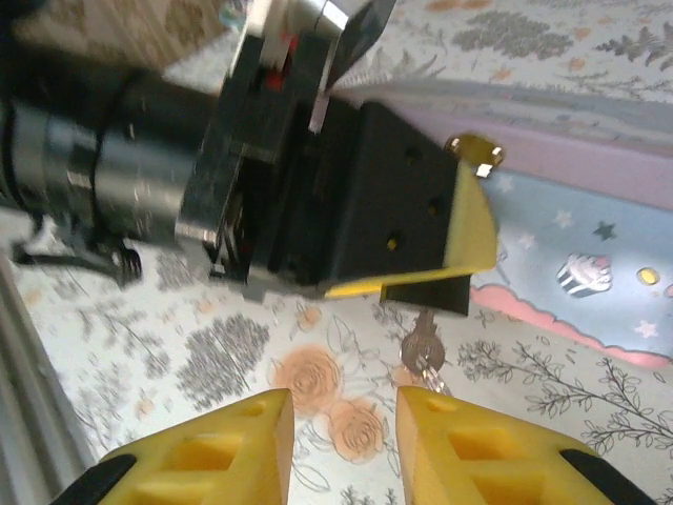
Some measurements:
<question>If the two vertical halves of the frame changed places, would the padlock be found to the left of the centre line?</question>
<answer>Yes.</answer>
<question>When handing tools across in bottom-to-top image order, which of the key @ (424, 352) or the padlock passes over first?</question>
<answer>The key.</answer>
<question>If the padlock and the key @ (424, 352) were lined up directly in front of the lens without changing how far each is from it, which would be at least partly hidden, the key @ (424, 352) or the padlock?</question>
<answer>The key.</answer>
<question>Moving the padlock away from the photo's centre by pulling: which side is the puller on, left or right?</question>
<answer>Right.</answer>
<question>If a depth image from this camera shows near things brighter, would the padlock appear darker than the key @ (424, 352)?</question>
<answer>No.</answer>
